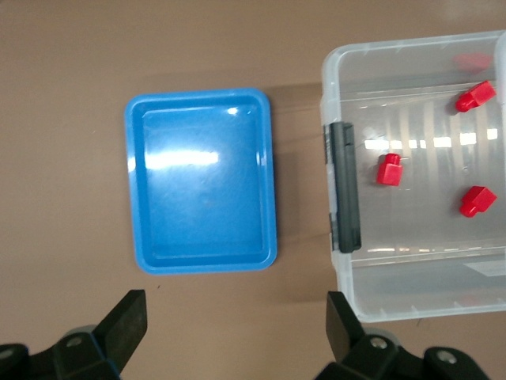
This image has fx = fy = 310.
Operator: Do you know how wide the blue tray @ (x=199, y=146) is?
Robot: 26.8 centimetres
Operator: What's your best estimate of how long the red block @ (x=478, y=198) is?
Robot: 6.1 centimetres
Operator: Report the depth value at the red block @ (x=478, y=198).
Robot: 54.8 centimetres
